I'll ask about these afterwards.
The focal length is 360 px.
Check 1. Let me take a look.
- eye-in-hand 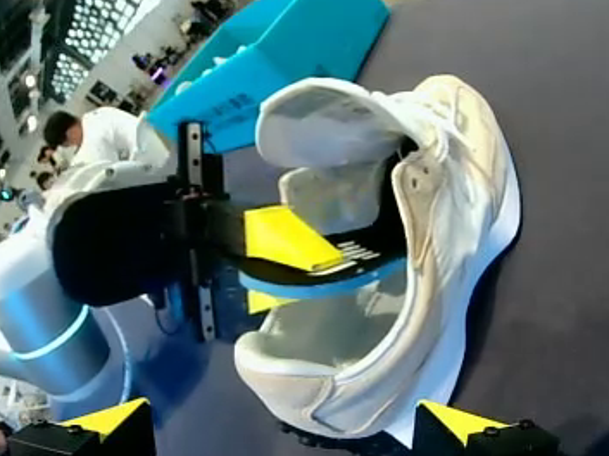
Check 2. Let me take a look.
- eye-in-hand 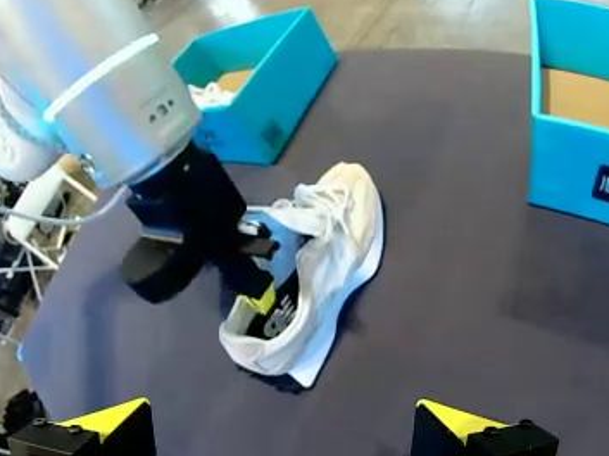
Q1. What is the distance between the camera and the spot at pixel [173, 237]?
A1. 25.9 cm

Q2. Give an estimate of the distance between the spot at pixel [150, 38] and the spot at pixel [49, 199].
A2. 183.4 cm

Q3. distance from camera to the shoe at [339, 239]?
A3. 39.4 cm

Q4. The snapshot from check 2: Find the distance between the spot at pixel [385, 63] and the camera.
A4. 64.6 cm

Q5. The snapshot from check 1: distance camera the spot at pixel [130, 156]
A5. 199.2 cm

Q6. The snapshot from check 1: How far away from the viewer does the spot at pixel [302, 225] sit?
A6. 15.7 cm

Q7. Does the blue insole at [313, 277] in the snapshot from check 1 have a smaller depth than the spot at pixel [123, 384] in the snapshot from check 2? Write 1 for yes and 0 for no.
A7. 1

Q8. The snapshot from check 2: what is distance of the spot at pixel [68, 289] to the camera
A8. 74.6 cm

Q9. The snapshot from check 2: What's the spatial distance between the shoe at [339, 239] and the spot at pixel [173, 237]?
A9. 19.1 cm

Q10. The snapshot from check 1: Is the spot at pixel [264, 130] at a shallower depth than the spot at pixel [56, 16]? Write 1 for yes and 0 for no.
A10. 1

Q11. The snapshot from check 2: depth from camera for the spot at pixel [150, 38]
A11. 21.1 cm

